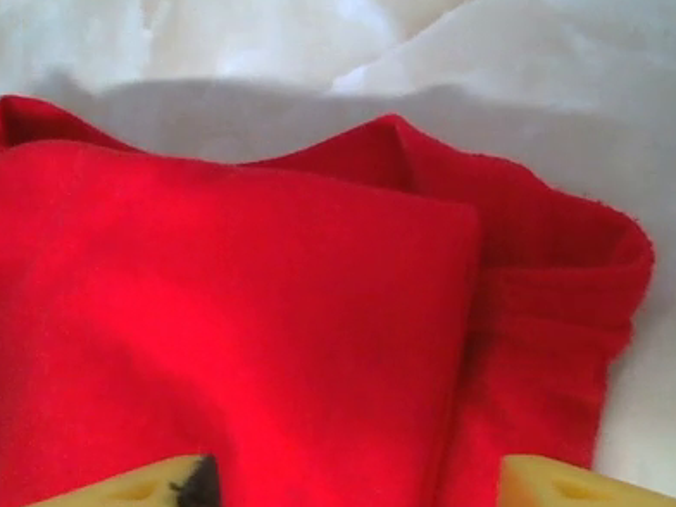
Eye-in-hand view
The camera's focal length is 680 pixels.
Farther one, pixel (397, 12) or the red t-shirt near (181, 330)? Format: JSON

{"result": "pixel (397, 12)"}

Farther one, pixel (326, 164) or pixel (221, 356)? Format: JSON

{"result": "pixel (326, 164)"}

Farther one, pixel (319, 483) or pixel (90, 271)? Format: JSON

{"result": "pixel (90, 271)"}

